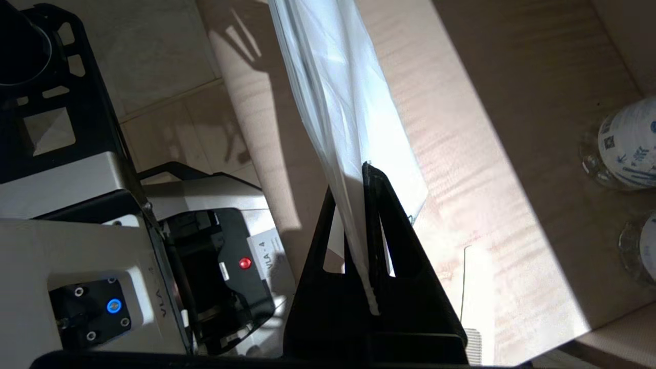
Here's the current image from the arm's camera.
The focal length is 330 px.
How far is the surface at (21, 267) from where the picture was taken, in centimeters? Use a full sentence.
The camera sees the surface at (21, 267) at a depth of 20.7 cm.
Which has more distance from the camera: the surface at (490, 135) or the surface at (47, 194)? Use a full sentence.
Between the surface at (47, 194) and the surface at (490, 135), the more distant from the lens is the surface at (47, 194).
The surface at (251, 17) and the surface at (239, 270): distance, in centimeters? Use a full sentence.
Going straight from the surface at (251, 17) to the surface at (239, 270) covers 61.9 cm.
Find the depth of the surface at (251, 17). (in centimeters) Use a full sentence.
The picture puts the surface at (251, 17) at a depth of 30.8 cm.
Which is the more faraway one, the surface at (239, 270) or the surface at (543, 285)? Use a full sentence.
Of the two, the surface at (239, 270) and the surface at (543, 285), the farther is the surface at (239, 270).
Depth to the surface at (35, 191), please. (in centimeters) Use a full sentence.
The z-distance from the camera to the surface at (35, 191) is 39.9 cm.
